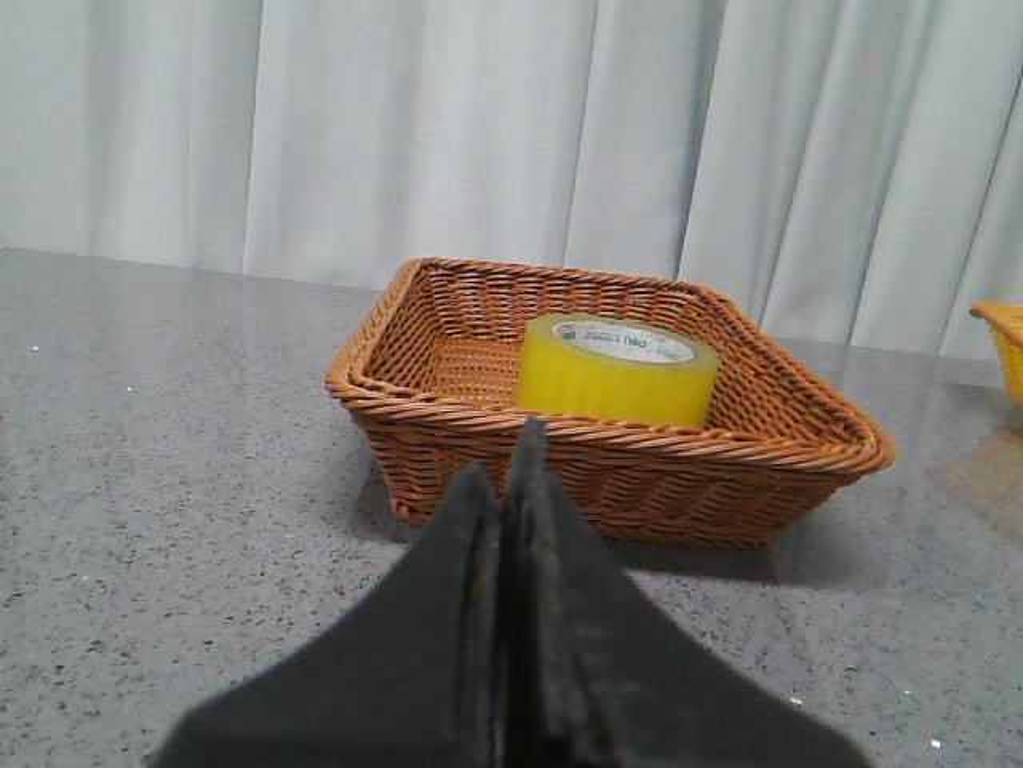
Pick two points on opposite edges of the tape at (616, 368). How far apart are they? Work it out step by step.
True size ≈ 10.4 cm
Edge pixels: (522, 359), (714, 378)
Size in the image = sqrt((714 - 522)^2 + (378 - 359)^2) = 193 px
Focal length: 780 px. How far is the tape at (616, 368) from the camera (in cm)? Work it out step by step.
Depth = focal length * true size / size in the image = 780 * 10.4 / 193 = 42.0 cm
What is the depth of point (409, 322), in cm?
50.6
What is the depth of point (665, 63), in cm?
73.6
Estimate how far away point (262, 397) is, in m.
0.481
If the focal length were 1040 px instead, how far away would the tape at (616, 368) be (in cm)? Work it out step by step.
Depth = focal length * true size / size in the image = 1040 * 10.4 / 193 = 56.0 cm
